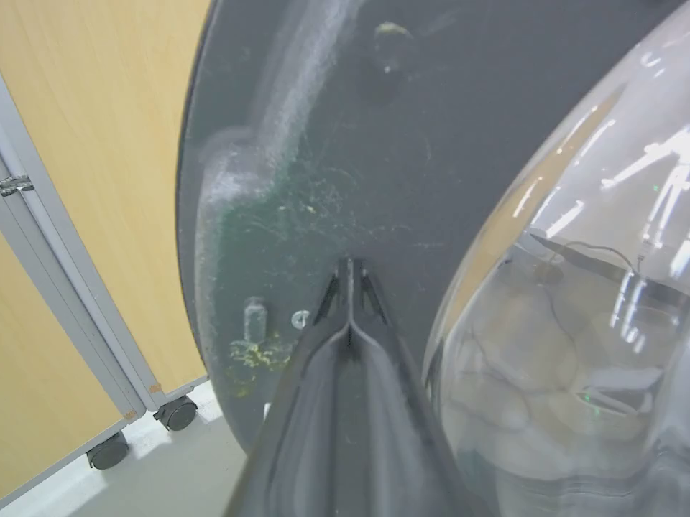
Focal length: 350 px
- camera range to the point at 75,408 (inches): 23.7
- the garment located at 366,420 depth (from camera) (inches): No garment visible.
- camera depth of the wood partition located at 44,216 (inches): 19.0
